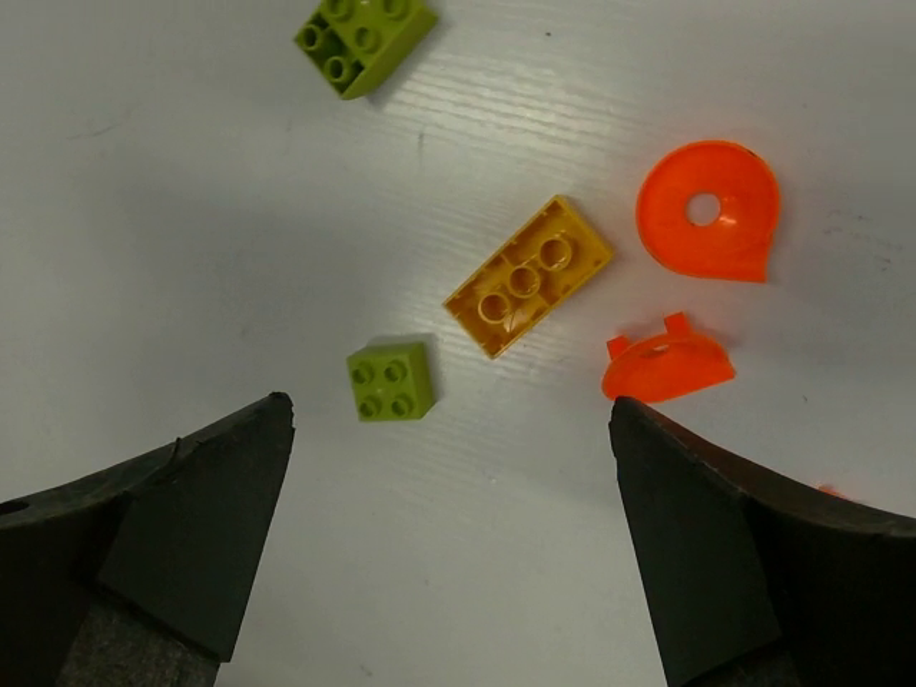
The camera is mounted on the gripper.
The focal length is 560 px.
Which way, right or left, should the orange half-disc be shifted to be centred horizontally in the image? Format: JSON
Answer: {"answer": "left"}
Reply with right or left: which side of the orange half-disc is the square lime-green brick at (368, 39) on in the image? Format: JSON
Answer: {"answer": "left"}
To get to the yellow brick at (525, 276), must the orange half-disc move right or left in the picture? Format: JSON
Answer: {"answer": "left"}
